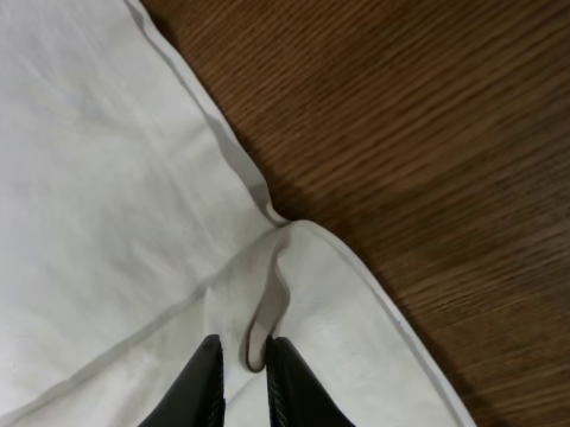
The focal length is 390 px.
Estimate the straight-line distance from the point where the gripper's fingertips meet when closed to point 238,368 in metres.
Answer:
0.08

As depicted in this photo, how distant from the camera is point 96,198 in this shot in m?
0.17

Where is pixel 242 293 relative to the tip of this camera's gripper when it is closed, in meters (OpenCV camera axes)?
(-0.009, -0.002, 0.062)

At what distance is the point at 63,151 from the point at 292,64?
11.0 centimetres

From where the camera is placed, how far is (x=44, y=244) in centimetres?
17.8

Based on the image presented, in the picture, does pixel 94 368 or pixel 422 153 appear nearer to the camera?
pixel 422 153

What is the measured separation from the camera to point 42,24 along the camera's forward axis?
15.6cm

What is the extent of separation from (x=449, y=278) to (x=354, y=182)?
4.6 centimetres

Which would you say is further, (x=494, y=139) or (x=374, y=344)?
(x=374, y=344)

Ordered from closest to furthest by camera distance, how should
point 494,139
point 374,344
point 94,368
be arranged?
point 494,139 < point 374,344 < point 94,368

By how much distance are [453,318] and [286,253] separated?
0.06 metres

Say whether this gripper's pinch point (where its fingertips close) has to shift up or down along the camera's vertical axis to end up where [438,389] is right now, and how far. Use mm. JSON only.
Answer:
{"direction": "down", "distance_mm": 30}

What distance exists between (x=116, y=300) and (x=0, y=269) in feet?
0.24

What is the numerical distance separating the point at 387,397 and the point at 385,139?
9.7cm

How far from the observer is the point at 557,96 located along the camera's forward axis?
0.12 m

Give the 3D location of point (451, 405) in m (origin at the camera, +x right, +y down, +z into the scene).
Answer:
(0.060, 0.069, 0.144)

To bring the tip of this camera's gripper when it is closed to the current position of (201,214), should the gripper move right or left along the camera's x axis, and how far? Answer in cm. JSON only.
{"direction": "left", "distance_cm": 2.6}

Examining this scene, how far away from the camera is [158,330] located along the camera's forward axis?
0.17 meters

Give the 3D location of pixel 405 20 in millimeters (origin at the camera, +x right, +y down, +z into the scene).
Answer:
(38, -61, 125)

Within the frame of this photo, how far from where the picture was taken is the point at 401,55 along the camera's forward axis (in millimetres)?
127

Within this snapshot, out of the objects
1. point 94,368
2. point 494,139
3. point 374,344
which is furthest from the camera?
point 94,368

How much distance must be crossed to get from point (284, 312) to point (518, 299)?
81 millimetres

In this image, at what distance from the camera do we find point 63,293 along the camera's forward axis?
0.18 metres

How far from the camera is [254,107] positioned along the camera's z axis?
142 mm

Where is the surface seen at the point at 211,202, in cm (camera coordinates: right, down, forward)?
(-2.9, -0.5, 15.3)

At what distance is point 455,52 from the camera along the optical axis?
0.406 ft
